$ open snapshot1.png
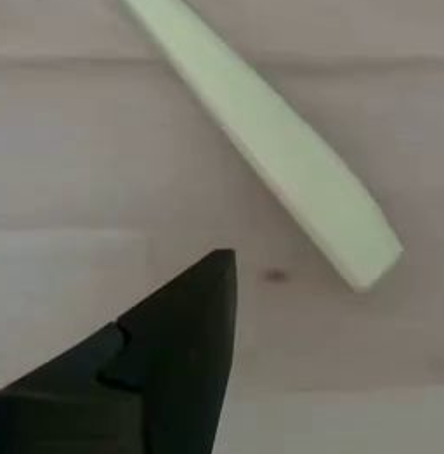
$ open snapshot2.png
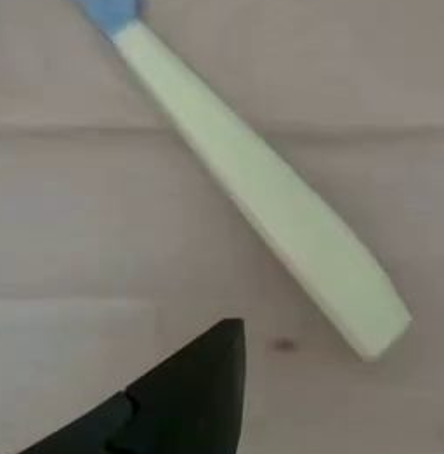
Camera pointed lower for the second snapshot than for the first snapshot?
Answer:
no
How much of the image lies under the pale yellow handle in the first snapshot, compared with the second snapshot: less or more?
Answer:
more
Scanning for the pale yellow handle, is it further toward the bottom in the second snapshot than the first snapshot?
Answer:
yes
